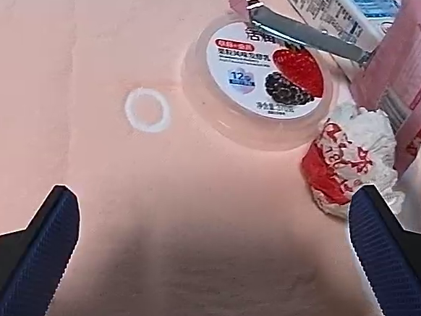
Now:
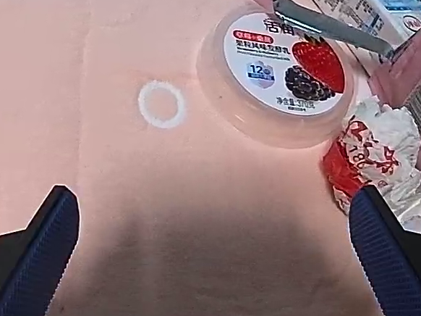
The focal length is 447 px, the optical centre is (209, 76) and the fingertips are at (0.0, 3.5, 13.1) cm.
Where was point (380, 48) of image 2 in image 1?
[354, 54]
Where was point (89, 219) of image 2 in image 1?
[84, 220]
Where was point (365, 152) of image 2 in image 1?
[339, 152]
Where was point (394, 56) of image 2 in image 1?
[366, 61]
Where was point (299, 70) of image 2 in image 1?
[279, 76]
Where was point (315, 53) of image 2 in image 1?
[294, 60]
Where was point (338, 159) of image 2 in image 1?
[315, 160]
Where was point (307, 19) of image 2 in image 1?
[282, 26]
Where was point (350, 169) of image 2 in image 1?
[327, 169]
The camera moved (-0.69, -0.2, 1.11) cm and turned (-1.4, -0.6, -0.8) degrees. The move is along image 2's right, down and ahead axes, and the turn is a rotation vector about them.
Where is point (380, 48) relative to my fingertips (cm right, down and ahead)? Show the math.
Same point in image 1: (354, 54)
Lens distortion: too large to triangulate
Depth ≈ 25.7 cm
Right of the camera ≈ 10.3 cm
Down from the camera ≈ -1.7 cm
From the fingertips = (right, down, depth) - fingertips = (10.3, -1.7, 25.7) - (0.0, 3.5, 13.1) = (10.3, -5.2, 12.6) cm
Between the fingers? no
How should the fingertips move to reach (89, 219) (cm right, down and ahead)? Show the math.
Same point in image 1: (84, 220)
Lens distortion: too large to triangulate
Depth ≈ 17.8 cm
Right of the camera ≈ -5.1 cm
Down from the camera ≈ 6.0 cm
From the fingertips = (right, down, depth) - fingertips = (-5.1, 6.0, 17.8) - (0.0, 3.5, 13.1) = (-5.1, 2.5, 4.7) cm
Between the fingers? no
